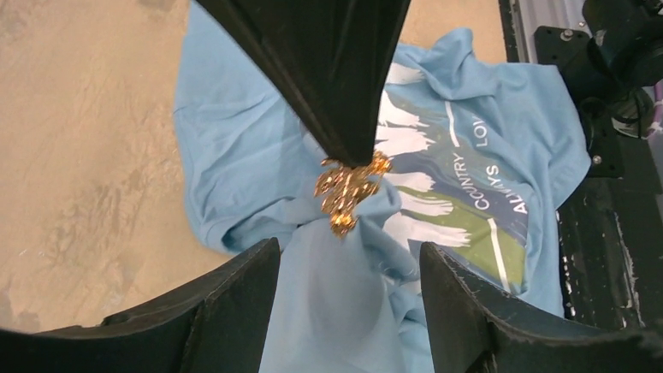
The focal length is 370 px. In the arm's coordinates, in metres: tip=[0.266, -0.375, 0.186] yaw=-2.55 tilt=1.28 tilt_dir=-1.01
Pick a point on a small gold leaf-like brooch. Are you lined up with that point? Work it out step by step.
Small gold leaf-like brooch: pixel (343, 182)
Spot straight below the gripper: (339, 306)
Offset right in the picture ≈ -0.003 m
Offset up in the picture ≈ 0.022 m
Picture right, in the arm's axes = (cos(yaw), sin(yaw)) = (cos(-2.55), sin(-2.55)) = (-0.830, -0.558)
Picture up, in the arm's axes = (-sin(yaw), cos(yaw)) = (0.558, -0.830)
Move = offset right × picture right + offset up × picture up = -0.003 × (-0.830, -0.558) + 0.022 × (0.558, -0.830) = (0.015, -0.017) m
Goal = tip + move = (0.266, -0.375) + (0.015, -0.017) = (0.281, -0.392) m
Length of the move = √(0.015² + (-0.017)²) = 0.023 m
Lined up (within 0.02 m)? 0.023 ≥ 0.02, so no
